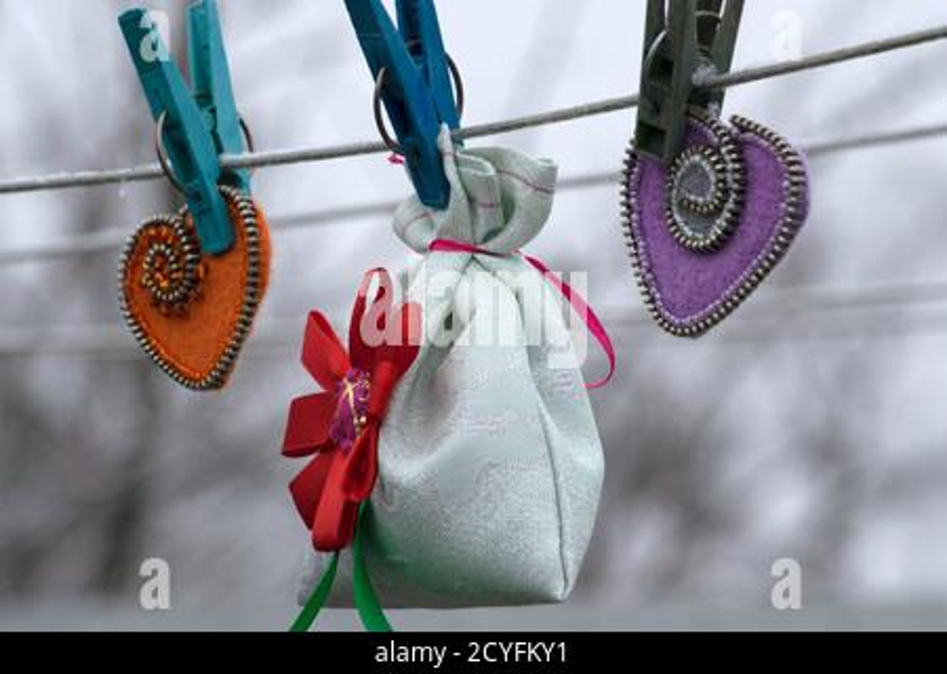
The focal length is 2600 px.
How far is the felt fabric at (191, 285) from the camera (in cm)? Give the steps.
Edges: (223, 187), (223, 385)
Physical size ≈ 6.1 cm
Apparent size = 385 - 187 = 198 px
Distance = focal length · physical size / apparent size = 2600 · 6.1 / 198 = 80.1 cm
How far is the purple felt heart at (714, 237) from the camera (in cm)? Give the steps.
Edges: (697, 111), (697, 336)
Physical size ≈ 6.3 cm
Apparent size = 336 - 111 = 225 px
Distance = focal length · physical size / apparent size = 2600 · 6.3 / 225 = 72.8 cm
